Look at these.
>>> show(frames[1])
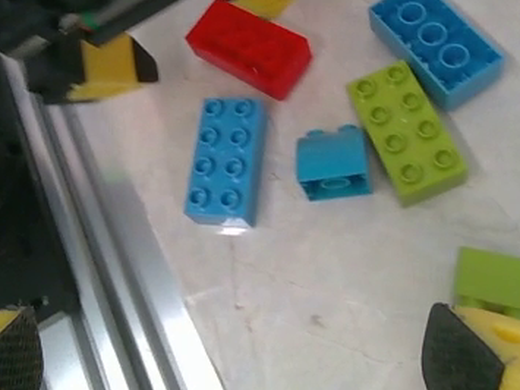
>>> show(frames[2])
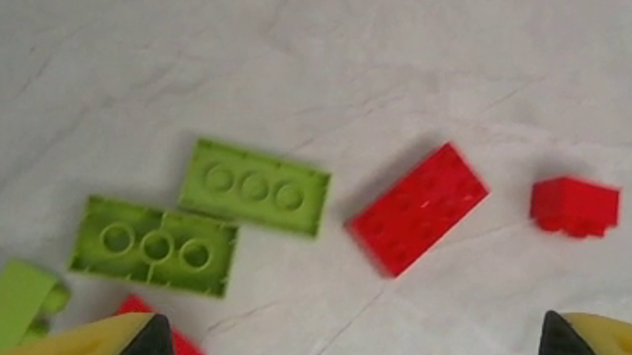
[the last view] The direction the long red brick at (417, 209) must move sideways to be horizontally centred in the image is left.
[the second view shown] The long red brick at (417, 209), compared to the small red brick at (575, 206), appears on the left side in the image.
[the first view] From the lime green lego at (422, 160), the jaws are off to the left as seen in the photo.
